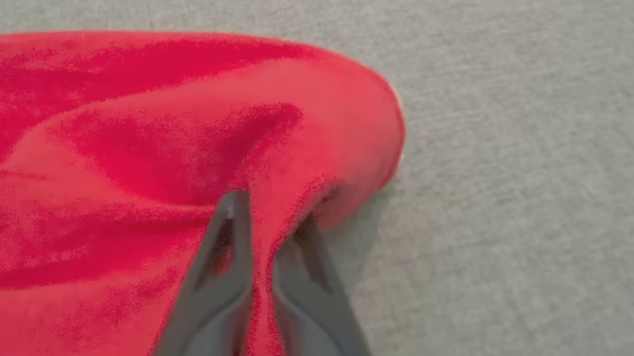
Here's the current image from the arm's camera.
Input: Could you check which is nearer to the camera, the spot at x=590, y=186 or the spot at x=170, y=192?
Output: spot at x=170, y=192
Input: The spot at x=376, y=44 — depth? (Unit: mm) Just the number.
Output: 194
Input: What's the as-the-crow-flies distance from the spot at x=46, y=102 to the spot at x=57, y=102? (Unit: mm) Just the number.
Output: 4
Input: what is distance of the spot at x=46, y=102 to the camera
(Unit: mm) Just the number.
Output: 156
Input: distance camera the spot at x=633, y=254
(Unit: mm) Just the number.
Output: 149
